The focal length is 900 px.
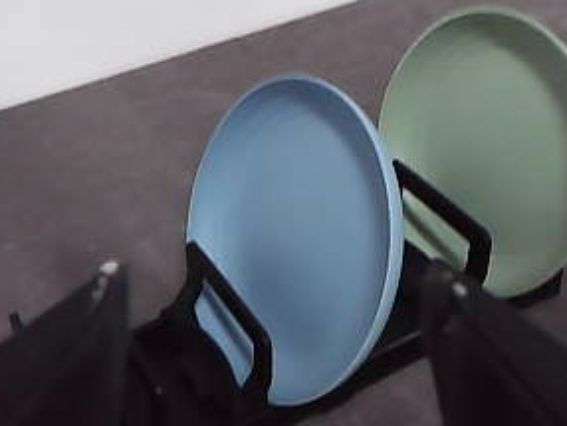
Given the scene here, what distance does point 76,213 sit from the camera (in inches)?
29.61

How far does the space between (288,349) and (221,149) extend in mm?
143

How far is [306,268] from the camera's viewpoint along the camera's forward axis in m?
0.57

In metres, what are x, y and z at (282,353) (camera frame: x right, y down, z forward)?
(-0.001, 0.087, 0.572)

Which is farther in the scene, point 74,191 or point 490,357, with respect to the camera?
point 74,191

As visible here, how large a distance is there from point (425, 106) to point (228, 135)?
154 millimetres

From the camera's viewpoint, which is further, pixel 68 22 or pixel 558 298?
pixel 68 22

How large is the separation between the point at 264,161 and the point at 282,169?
0.02 metres

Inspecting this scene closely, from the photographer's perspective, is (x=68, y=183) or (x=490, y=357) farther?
(x=68, y=183)

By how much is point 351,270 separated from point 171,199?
0.876 ft

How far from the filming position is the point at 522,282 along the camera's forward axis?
1.943 ft

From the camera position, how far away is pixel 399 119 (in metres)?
0.67

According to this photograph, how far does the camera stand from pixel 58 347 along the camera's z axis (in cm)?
10.5

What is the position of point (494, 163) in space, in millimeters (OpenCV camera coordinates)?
(147, -35, 629)

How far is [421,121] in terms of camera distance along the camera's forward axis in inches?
26.25

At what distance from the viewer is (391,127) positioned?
67.2 centimetres

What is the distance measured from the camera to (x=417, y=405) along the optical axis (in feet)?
1.93

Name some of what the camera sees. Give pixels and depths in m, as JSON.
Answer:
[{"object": "pale green plate", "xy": [498, 149], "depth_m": 0.627}]
